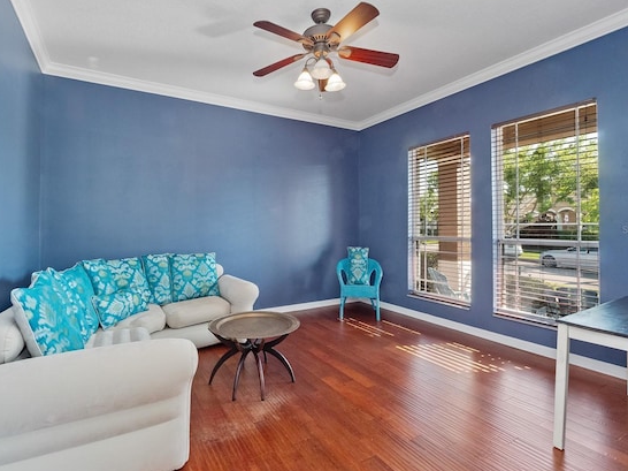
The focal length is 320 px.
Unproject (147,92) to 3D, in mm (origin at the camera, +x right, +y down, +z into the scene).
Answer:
(-1923, -1648, 3582)

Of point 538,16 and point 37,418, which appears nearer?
point 37,418

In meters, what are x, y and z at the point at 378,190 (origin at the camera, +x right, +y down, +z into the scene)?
(0.97, -0.69, 4.94)

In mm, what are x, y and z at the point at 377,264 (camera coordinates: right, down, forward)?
(875, 394, 4562)

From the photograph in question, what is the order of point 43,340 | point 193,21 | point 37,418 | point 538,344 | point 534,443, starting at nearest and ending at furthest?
point 37,418
point 43,340
point 534,443
point 193,21
point 538,344

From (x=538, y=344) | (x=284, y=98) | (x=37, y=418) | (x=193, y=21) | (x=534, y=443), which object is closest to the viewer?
(x=37, y=418)

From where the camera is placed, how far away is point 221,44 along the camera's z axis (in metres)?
2.80

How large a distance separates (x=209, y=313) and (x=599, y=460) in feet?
9.29

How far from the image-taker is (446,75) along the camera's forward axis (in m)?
3.56

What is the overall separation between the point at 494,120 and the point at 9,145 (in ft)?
14.0

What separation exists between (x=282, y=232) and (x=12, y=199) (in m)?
2.90

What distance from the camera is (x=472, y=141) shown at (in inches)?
145

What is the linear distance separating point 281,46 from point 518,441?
11.0ft

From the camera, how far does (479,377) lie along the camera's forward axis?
2.72 m

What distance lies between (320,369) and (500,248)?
2286 millimetres

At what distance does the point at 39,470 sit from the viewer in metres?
1.29

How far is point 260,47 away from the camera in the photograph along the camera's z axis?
2.87 meters

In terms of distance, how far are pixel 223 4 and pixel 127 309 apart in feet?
8.45

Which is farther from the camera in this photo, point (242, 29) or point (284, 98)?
point (284, 98)

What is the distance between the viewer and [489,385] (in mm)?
2580

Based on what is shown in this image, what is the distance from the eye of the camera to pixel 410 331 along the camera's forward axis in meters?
3.85

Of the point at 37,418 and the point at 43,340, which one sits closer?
the point at 37,418

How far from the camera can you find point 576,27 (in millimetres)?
2745
